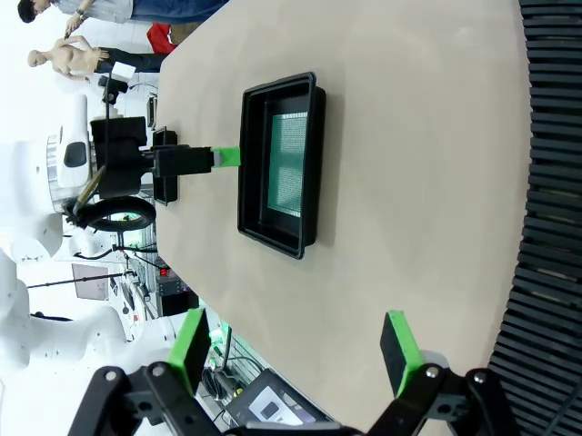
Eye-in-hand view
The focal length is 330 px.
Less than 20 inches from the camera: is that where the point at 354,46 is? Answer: Yes
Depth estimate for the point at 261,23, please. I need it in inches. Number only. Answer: 16.1
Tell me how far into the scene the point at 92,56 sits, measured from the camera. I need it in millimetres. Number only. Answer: 2226
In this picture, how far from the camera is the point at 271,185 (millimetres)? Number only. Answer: 416
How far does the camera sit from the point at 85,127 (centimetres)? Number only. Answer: 25.6
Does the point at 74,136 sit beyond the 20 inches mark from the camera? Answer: No
